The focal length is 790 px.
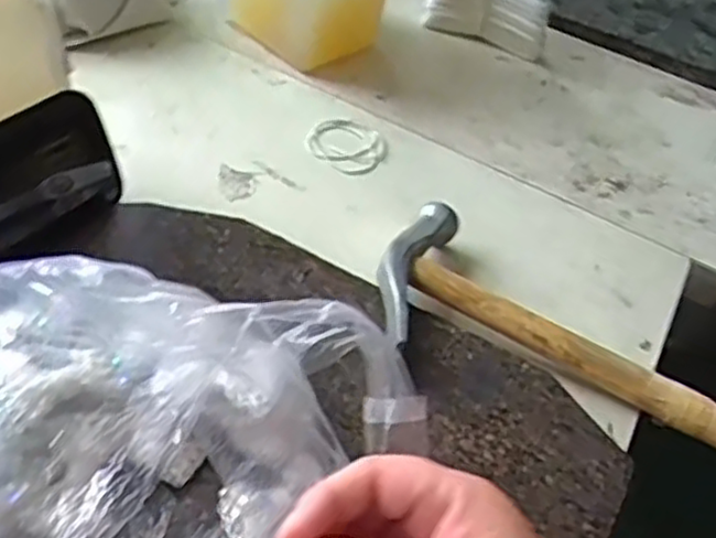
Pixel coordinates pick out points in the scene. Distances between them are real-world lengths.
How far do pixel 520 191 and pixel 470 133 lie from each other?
0.077 metres

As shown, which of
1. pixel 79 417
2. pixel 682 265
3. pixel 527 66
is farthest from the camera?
pixel 527 66

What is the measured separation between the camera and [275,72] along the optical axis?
2.214 feet

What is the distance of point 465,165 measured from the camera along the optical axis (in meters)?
0.623

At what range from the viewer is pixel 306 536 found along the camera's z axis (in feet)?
0.912

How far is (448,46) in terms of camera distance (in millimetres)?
767

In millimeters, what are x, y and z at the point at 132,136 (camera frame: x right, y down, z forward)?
(-163, -96, 572)

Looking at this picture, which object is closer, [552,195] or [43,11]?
[43,11]

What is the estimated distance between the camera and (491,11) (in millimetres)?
757

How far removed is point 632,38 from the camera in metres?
0.823

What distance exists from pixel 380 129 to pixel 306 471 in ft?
1.116

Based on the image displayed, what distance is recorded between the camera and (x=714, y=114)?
0.786m

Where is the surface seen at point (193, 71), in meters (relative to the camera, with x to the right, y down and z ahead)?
(-0.138, -0.165, 0.657)

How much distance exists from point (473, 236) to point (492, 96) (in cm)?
22.3

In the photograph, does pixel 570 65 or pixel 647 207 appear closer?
pixel 647 207

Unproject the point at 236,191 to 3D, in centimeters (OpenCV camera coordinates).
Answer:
(-8.5, -5.5, 55.4)

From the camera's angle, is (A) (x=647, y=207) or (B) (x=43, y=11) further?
(A) (x=647, y=207)

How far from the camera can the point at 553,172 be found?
646mm

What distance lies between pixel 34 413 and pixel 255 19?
0.464 metres

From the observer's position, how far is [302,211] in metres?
0.545

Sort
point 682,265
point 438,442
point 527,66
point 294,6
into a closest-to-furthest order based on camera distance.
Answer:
point 438,442 → point 682,265 → point 294,6 → point 527,66

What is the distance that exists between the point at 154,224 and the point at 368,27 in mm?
313

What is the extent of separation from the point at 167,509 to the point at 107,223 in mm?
211
